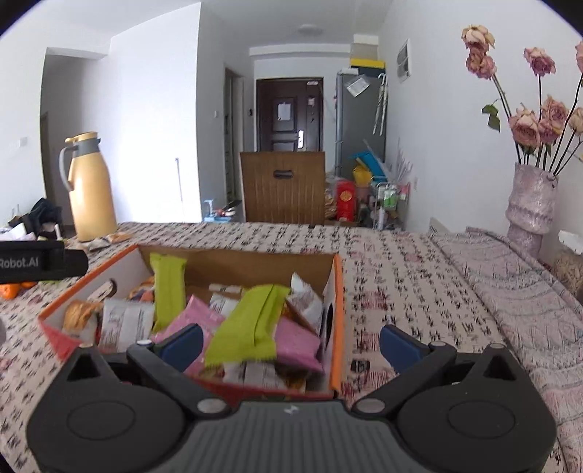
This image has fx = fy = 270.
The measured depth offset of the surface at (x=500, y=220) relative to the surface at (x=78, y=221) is 0.14 m.
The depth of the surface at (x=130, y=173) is 2.68 m.
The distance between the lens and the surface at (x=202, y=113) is 2.51 m.
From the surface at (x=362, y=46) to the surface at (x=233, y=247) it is 3.73 m.
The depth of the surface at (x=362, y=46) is 2.69 m.
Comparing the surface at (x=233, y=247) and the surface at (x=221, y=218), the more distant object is the surface at (x=221, y=218).
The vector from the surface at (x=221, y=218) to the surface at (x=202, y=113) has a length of 1.22 m.
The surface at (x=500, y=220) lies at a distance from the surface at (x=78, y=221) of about 1.34 m.
